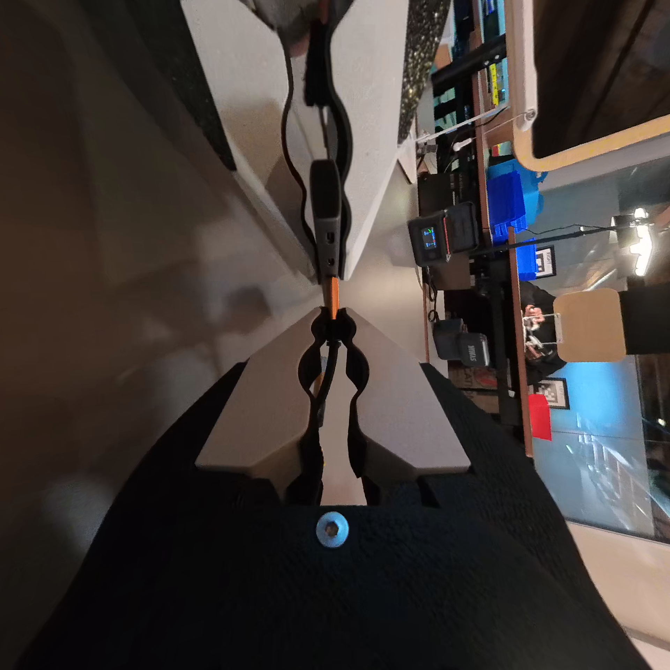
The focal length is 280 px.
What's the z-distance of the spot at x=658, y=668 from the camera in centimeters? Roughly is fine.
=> 263 cm.
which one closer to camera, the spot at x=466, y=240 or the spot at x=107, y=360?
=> That would be the spot at x=107, y=360.
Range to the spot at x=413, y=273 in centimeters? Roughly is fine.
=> Approximately 46 cm.
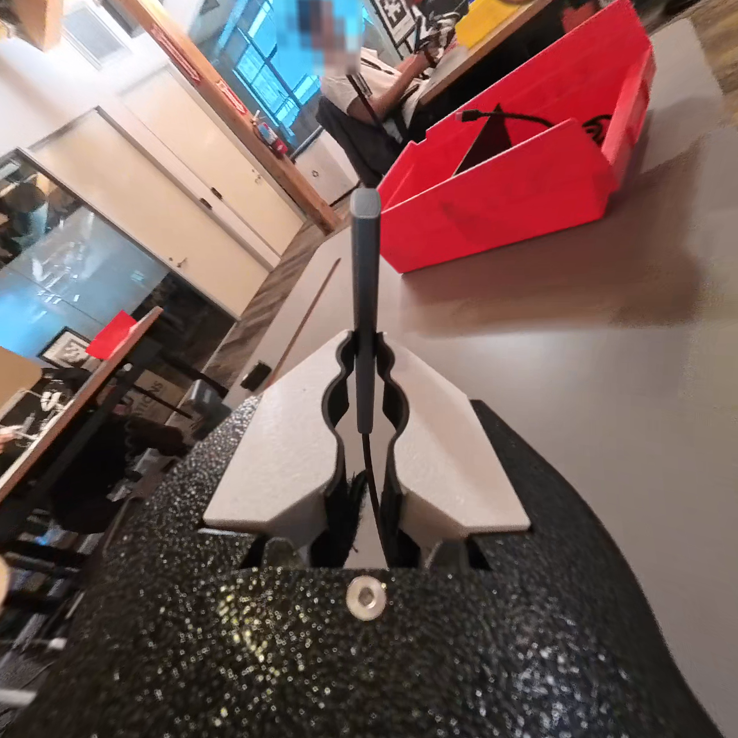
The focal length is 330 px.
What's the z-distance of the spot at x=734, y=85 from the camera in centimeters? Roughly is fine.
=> 126 cm.
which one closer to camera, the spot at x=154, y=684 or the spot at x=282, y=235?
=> That would be the spot at x=154, y=684.
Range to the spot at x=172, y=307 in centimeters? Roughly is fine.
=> Approximately 375 cm.
